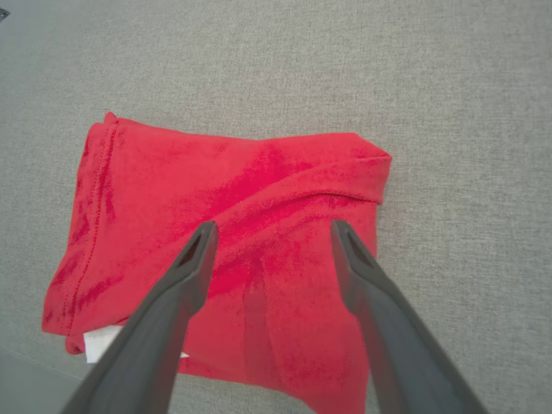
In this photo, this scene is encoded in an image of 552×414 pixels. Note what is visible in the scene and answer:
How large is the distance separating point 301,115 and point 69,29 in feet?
1.104

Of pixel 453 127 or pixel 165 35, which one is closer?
pixel 453 127

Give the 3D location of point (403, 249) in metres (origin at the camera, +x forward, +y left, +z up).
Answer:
(0.170, -0.075, -0.025)

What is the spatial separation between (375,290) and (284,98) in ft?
0.566

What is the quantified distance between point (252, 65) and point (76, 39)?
0.244m

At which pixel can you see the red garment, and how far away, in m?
(240, 241), 0.159 m

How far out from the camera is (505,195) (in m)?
0.165

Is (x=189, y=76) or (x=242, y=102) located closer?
(x=242, y=102)

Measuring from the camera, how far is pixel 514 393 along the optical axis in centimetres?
14.6

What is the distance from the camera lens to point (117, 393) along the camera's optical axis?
0.052 metres

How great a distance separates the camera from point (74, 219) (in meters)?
0.202

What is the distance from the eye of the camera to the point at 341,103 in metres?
0.202

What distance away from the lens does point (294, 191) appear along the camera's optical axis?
154mm

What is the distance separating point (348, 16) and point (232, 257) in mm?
209

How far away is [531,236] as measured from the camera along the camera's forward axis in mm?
157

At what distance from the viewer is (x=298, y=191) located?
0.504ft

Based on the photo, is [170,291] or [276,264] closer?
[170,291]

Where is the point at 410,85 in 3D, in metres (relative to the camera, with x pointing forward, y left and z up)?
(0.195, -0.091, 0.082)
